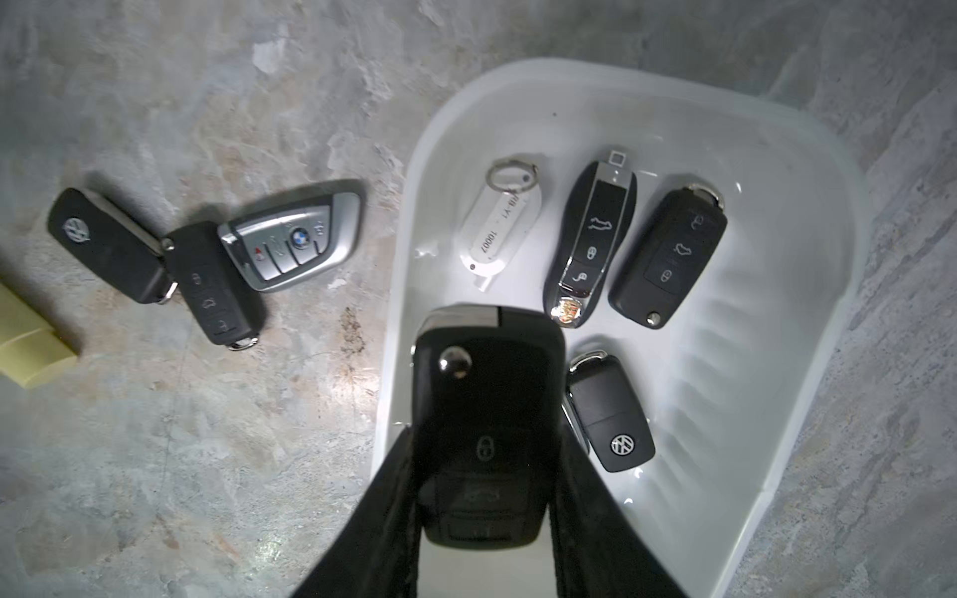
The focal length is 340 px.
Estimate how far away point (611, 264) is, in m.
0.189
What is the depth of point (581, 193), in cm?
17.0
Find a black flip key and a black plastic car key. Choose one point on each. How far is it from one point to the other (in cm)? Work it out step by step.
Black flip key: pixel (227, 308), depth ≈ 18.9 cm
Black plastic car key: pixel (91, 227), depth ≈ 18.3 cm
Difference in the image plane ≈ 8.1 cm
Depth difference = 18.9 - 18.3 = 0.6 cm
Total distance = √(difference in the image plane² + depth difference²) = √(8.1² + 0.6²) = 8.1 cm
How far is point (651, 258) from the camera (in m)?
0.170
